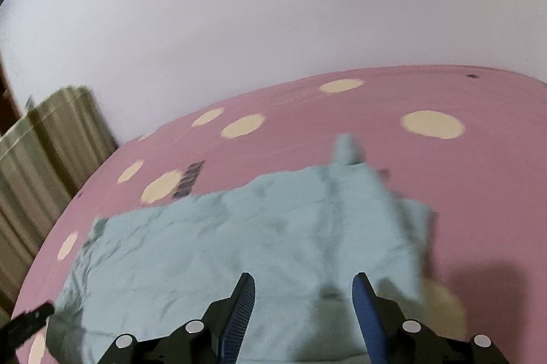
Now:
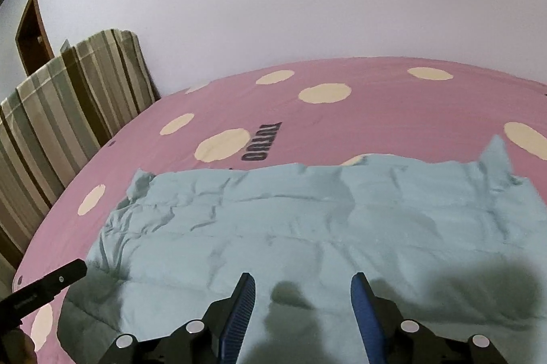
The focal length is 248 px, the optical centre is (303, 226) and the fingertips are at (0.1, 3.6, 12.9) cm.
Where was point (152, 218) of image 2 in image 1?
[105, 251]
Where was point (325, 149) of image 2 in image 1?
[232, 178]
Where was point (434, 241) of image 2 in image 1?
[281, 238]
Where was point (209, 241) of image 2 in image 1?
[138, 262]
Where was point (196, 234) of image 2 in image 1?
[131, 258]
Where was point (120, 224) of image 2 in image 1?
[85, 259]
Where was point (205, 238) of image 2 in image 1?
[136, 261]
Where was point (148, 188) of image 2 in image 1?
[104, 229]
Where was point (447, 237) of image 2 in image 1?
[293, 232]
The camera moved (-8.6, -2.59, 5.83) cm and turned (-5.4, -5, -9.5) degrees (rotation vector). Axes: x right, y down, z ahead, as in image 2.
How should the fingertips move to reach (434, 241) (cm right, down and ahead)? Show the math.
Same point in image 1: (281, 238)
Lens distortion: too large to triangulate
Depth ≈ 15.8 cm
Right of the camera ≈ 9.2 cm
Down from the camera ≈ 1.1 cm
From the fingertips = (right, down, depth) − fingertips = (9.2, 1.1, 15.8) − (0.1, 3.6, 12.9) = (9.1, -2.5, 2.9) cm
Is that point where the fingertips would close? no
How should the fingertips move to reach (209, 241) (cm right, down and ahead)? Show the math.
Same point in image 1: (138, 262)
Lens distortion: too large to triangulate
Depth ≈ 19.3 cm
Right of the camera ≈ -7.7 cm
Down from the camera ≈ 1.2 cm
From the fingertips = (right, down, depth) − fingertips = (-7.7, 1.2, 19.3) − (0.1, 3.6, 12.9) = (-7.8, -2.4, 6.4) cm
Is that point where the fingertips would close? no
